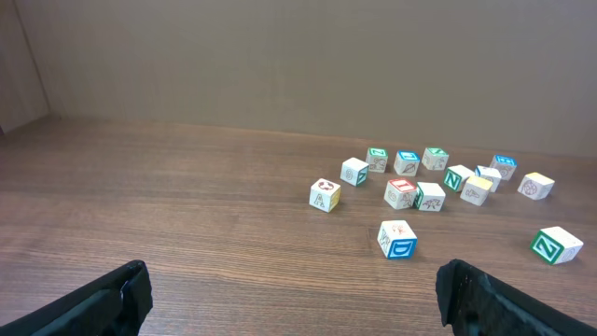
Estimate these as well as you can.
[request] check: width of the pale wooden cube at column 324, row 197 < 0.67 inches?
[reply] no
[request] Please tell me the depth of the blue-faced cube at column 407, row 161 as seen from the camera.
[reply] 19.4 inches
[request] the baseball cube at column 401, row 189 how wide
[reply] 1.5 inches
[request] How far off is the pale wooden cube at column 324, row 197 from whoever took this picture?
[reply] 15.6 inches
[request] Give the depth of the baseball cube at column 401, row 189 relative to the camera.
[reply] 16.2 inches
